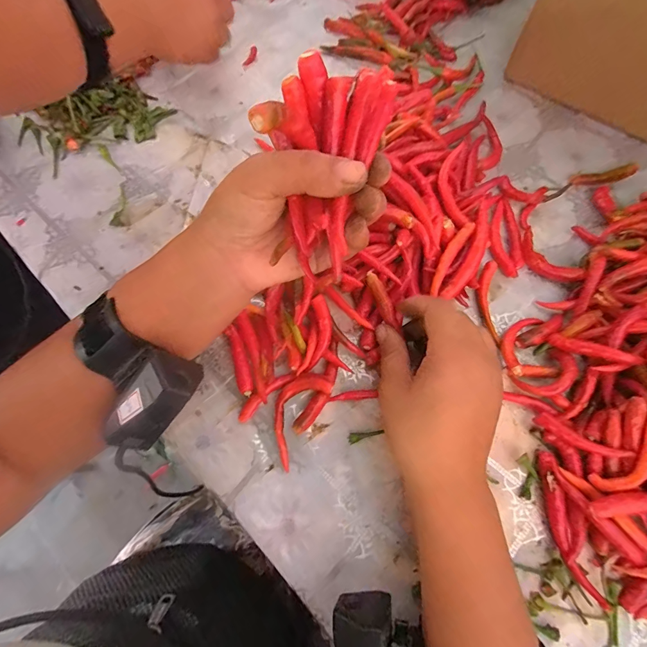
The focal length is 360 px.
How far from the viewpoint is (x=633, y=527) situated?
23.4 cm

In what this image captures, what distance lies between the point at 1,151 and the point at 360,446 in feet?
1.434

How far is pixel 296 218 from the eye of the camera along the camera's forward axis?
20.1 centimetres

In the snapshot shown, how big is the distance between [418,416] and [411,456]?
0.075ft

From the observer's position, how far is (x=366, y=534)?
0.250 meters

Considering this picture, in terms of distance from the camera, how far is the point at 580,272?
303 mm

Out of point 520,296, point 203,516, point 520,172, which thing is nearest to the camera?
point 520,296

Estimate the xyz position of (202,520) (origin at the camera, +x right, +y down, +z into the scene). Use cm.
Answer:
(-14.4, 23.5, 43.3)

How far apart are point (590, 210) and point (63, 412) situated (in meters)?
0.456

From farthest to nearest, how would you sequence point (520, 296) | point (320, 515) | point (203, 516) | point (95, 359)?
point (203, 516) → point (520, 296) → point (320, 515) → point (95, 359)

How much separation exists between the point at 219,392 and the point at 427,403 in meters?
0.158

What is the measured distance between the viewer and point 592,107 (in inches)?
14.80

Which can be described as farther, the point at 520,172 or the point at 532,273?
the point at 520,172

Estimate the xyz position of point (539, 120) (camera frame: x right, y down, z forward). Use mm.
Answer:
(223, -209, 375)

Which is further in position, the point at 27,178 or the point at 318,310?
the point at 27,178

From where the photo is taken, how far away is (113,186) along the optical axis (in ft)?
1.116

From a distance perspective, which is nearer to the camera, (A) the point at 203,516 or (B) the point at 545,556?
(B) the point at 545,556

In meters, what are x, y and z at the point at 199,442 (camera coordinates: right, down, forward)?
(-0.092, 0.088, 0.268)

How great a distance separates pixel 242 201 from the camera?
0.194 meters

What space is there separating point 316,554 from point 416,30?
532 mm

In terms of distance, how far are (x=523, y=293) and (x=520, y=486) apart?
0.509 feet

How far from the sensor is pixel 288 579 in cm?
24.3

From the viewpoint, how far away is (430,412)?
0.206 m
